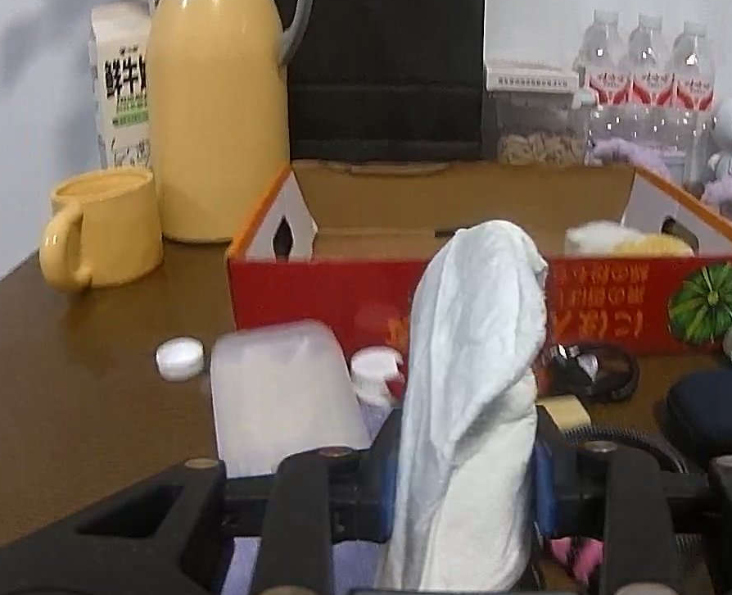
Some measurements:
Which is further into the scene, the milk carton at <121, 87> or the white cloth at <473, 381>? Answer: milk carton
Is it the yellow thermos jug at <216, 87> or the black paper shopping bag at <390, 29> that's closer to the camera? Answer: yellow thermos jug
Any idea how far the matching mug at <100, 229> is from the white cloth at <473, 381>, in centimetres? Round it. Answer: 43
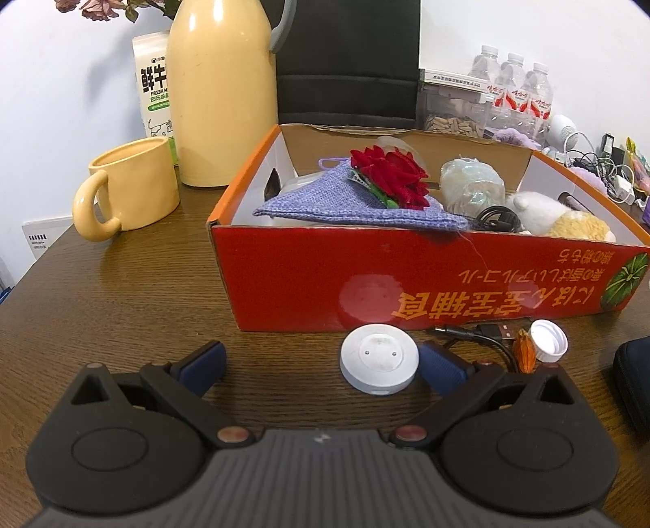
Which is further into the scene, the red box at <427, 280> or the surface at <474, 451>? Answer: red box at <427, 280>
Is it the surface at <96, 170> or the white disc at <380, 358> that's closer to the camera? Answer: white disc at <380, 358>
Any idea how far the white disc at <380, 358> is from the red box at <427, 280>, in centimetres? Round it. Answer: 4
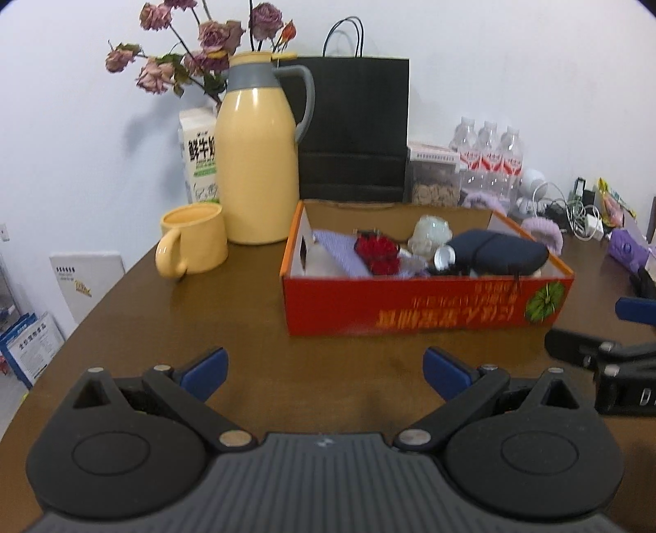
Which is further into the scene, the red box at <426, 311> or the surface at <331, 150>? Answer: surface at <331, 150>
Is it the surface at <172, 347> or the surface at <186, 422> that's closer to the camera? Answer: surface at <186, 422>
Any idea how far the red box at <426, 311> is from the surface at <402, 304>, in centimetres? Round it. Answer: 3
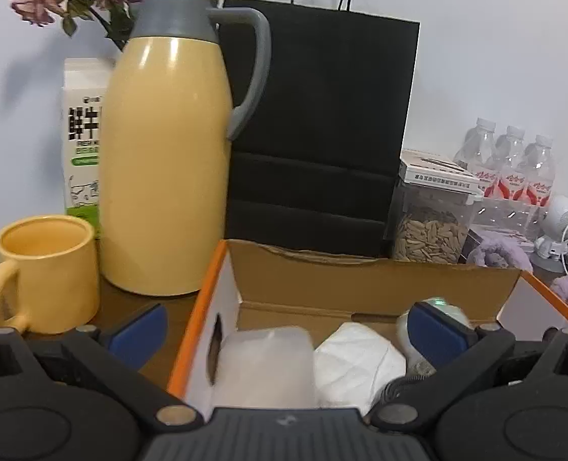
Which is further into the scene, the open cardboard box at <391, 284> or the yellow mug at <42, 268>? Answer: open cardboard box
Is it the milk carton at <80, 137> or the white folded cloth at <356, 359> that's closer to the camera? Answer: white folded cloth
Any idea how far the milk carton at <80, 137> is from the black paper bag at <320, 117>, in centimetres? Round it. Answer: 30
